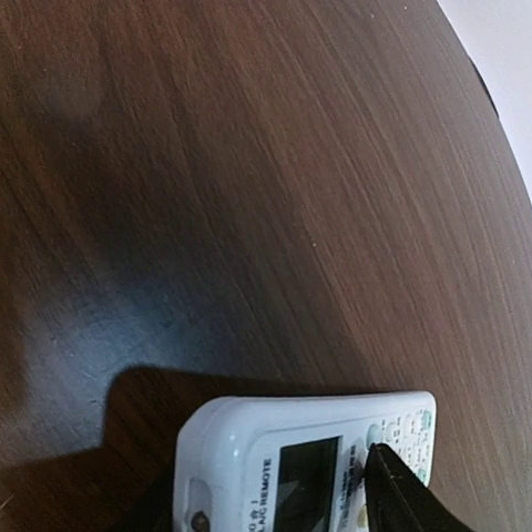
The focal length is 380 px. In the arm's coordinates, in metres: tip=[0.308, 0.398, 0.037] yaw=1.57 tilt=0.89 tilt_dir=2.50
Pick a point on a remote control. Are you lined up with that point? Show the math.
Remote control: pixel (253, 436)
Spot straight below the gripper: (285, 465)
Offset right in the picture ≈ -0.023 m
Offset up in the picture ≈ 0.014 m
Picture right, in the arm's axes = (cos(yaw), sin(yaw)) = (cos(1.57), sin(1.57)) = (0.001, 1.000)
Picture up, in the arm's axes = (-sin(yaw), cos(yaw)) = (-1.000, 0.001)
Move = offset right * picture right + offset up * picture up = -0.023 * (0.001, 1.000) + 0.014 * (-1.000, 0.001) = (-0.014, -0.023) m
Goal = tip + move = (0.308, 0.398) + (-0.014, -0.023) = (0.294, 0.375) m
Length of the move = sqrt((-0.014)^2 + (-0.023)^2) = 0.027 m
Lined up (within 0.02 m)? 0.027 >= 0.02, so no
